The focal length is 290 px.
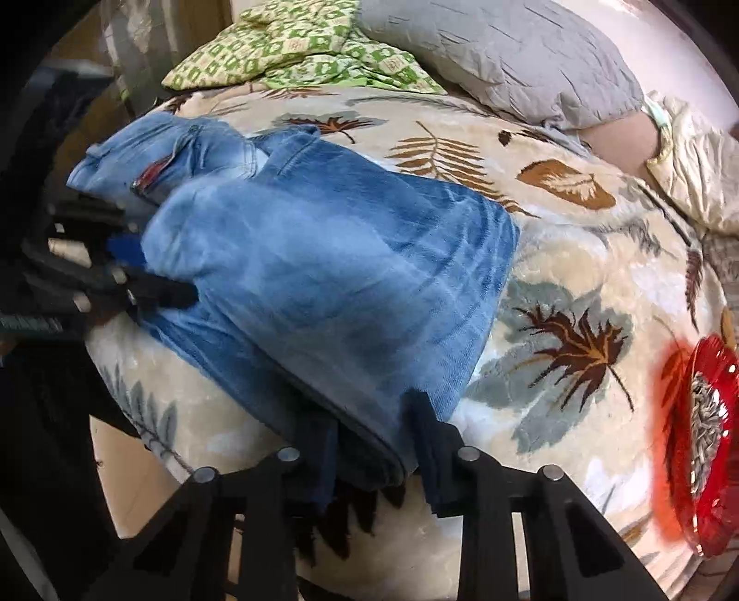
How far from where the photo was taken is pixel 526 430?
0.125m

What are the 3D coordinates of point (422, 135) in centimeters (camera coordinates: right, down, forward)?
(5.7, -22.4, 27.7)

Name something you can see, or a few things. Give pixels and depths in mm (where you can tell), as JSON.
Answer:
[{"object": "green patterned cloth", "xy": [287, 51]}, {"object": "red glass dish", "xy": [707, 439]}, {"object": "grey pillow", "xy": [508, 51]}, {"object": "jeans", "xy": [324, 287], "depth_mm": 120}]

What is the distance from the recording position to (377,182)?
0.494ft

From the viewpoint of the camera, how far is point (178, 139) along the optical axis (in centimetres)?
18.5

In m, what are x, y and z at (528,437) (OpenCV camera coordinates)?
(0.080, 0.058, 0.123)

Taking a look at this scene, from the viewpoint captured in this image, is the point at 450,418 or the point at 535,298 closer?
the point at 450,418

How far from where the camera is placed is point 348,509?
11.2cm

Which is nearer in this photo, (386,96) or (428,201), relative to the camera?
(428,201)

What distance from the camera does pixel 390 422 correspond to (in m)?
0.104

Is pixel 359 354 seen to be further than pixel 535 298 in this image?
No

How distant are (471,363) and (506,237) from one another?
0.082 m

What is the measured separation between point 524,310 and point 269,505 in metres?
0.157

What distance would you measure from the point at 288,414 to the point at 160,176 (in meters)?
0.228

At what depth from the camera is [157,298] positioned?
110 mm

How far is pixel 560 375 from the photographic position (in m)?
0.140

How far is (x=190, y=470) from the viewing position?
121 millimetres

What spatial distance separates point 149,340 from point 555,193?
39.7cm
